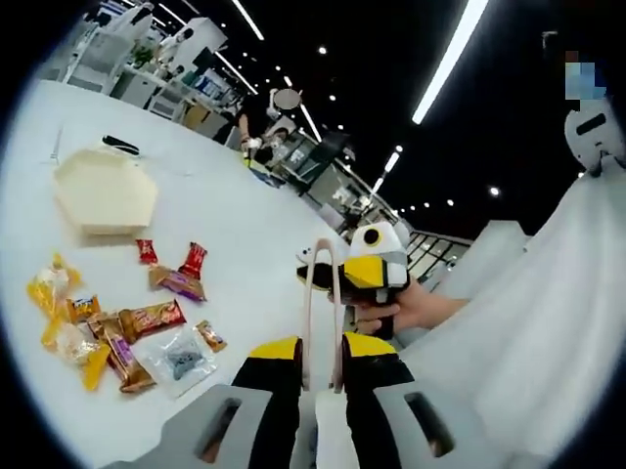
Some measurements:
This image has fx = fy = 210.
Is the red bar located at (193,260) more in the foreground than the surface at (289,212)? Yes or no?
Yes

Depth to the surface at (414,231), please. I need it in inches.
222.3 in

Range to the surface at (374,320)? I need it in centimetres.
24.2 cm

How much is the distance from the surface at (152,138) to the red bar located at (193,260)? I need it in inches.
20.6 in

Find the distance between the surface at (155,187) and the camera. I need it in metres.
0.278 m

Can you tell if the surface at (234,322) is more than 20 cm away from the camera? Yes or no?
Yes

